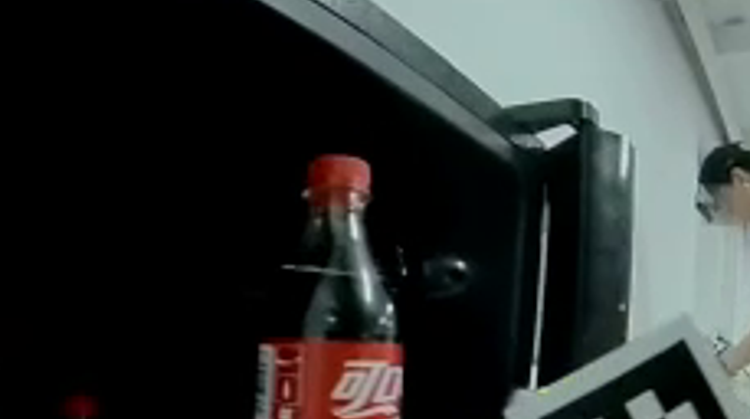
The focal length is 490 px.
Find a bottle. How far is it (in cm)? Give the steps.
Position in the image: (329, 397)
Endpoints: (270, 327), (394, 327)
Size in pixels = 394 - 270 = 124 px
Physical size: about 5.0 cm
Distance = focal length * physical size / size in pixels = 490 * 5.0 / 124 = 19.8 cm
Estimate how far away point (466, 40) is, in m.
0.933
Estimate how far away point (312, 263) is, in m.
0.202
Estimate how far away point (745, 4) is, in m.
2.222
